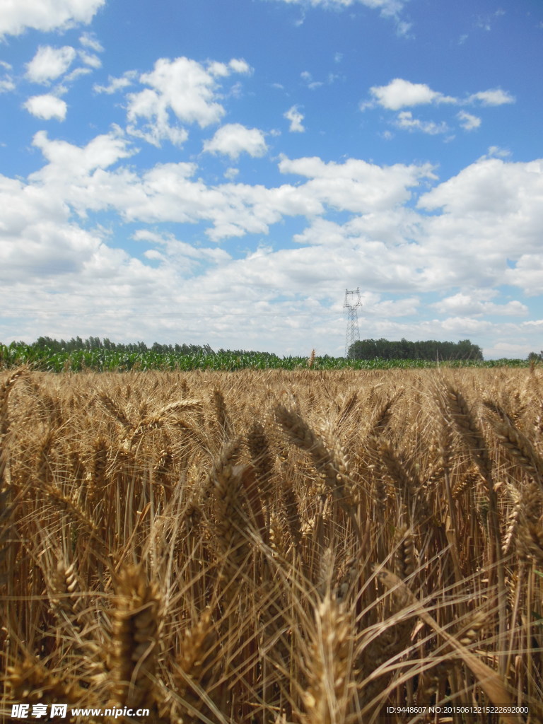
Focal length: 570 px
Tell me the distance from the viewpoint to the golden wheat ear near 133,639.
The depth is 32.5 centimeters.
